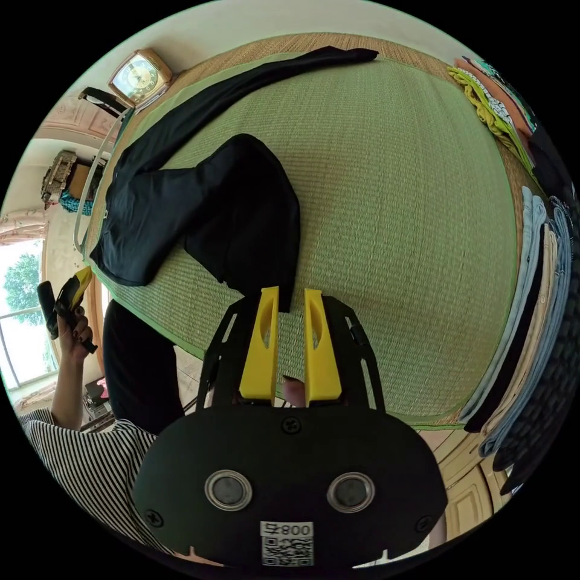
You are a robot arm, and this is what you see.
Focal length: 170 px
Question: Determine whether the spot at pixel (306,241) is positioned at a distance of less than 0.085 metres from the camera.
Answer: no

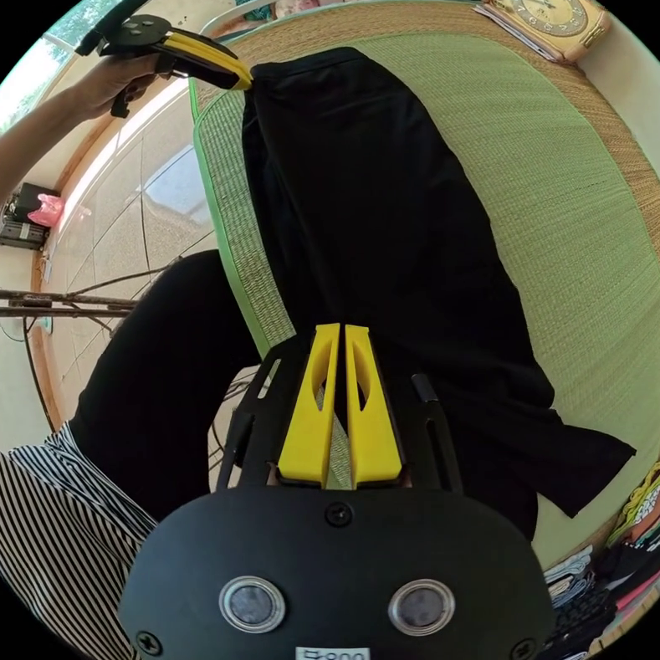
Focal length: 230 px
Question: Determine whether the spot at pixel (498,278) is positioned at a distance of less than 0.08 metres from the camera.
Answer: no

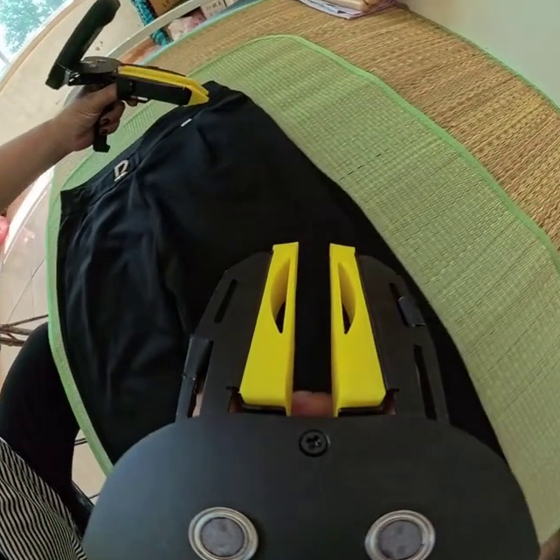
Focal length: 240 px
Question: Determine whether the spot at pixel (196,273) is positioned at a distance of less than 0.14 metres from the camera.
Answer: no

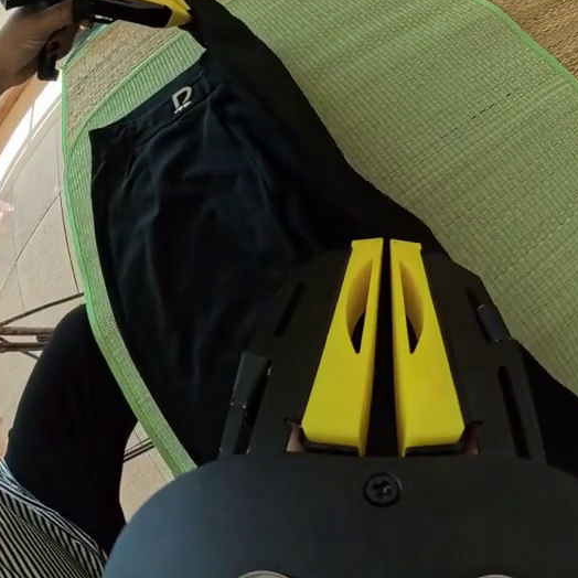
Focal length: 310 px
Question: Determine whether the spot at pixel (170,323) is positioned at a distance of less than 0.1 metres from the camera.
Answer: no

